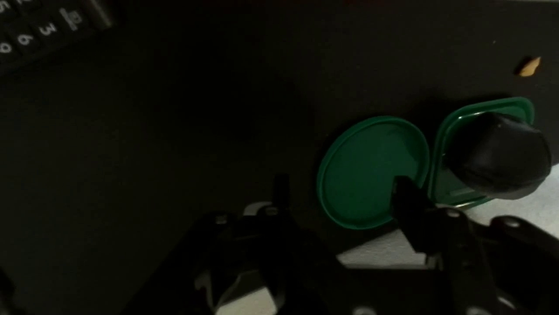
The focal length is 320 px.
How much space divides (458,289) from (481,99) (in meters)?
0.195

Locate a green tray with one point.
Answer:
(442, 131)

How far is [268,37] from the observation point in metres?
0.167

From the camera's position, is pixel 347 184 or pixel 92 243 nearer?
pixel 92 243

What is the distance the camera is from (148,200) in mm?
185

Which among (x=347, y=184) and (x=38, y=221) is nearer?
(x=38, y=221)

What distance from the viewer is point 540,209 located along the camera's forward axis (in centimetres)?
25.5

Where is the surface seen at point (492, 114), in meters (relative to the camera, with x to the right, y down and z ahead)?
(0.138, -0.029, 0.211)

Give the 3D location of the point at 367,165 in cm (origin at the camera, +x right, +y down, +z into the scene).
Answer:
(5.8, 0.5, 21.8)

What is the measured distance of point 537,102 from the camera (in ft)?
0.802

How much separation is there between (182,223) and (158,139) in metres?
0.057

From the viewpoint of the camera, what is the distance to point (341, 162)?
21.1 cm

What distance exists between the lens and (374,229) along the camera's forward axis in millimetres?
249

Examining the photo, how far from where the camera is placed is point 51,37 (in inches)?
5.21

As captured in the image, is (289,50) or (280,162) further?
(280,162)

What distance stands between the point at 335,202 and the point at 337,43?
104 millimetres

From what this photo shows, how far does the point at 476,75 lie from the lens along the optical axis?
0.711ft

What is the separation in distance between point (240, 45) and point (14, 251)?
0.166 metres
